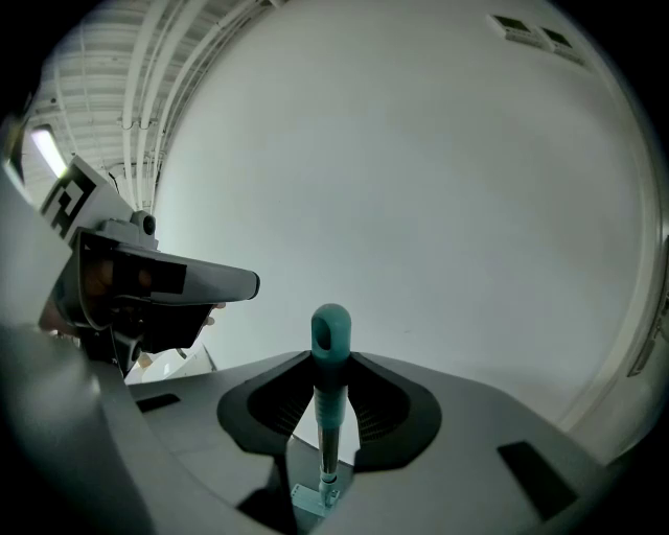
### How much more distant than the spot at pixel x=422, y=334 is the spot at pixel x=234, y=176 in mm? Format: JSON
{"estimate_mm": 157}

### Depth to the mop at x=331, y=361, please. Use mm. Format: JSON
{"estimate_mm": 91}

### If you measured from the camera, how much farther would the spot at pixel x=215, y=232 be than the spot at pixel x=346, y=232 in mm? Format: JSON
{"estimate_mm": 243}

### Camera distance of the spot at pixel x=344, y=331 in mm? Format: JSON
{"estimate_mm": 93}

